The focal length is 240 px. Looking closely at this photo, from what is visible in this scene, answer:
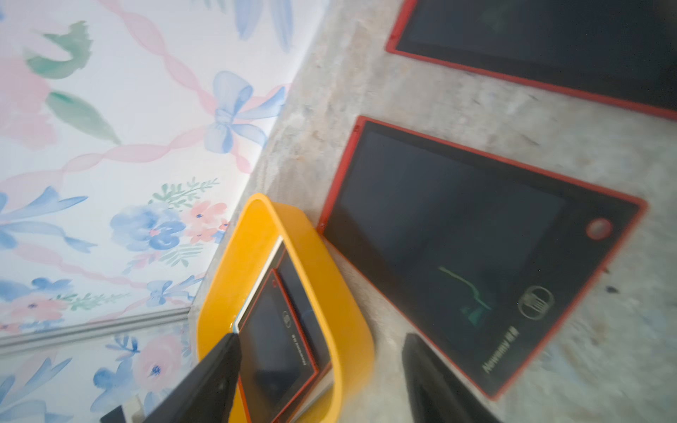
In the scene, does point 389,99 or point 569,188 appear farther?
point 389,99

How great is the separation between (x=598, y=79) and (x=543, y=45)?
0.131ft

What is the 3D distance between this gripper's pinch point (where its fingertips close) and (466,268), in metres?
0.142

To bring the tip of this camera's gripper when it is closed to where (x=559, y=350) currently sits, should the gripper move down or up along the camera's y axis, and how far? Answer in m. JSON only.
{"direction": "down", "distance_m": 0.029}

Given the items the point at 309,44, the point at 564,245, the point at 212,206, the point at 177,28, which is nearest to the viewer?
the point at 564,245

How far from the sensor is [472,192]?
0.604 feet

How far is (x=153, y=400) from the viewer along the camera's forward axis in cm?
67.6

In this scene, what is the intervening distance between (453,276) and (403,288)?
4.8 centimetres

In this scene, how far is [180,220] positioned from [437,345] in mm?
563

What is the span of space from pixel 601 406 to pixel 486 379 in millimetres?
55

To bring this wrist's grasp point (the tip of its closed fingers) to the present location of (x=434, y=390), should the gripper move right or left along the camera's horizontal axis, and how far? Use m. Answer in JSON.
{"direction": "right", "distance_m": 0.035}

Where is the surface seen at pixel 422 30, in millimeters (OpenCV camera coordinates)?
(95, -162, 227)

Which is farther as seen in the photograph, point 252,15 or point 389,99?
point 252,15

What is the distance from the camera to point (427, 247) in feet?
0.683

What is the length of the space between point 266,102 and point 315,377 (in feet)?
1.349

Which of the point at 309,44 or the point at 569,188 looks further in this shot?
the point at 309,44

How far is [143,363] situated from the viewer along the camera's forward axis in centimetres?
71.6

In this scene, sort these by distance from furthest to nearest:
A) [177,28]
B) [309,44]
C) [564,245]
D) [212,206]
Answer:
[212,206] > [309,44] > [177,28] > [564,245]

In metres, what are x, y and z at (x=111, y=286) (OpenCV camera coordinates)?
(-0.546, 0.180, 0.612)

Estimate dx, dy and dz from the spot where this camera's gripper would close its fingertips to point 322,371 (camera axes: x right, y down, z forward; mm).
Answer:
(-3, 122, 179)

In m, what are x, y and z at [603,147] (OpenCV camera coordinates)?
(0.163, -0.034, 0.138)

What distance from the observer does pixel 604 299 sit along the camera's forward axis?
13.4 cm

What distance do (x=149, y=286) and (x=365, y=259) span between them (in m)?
0.692

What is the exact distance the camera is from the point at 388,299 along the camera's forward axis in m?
0.235

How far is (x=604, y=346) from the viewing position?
13.3 centimetres

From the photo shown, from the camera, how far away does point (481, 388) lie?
0.564ft

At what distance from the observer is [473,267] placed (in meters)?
0.181
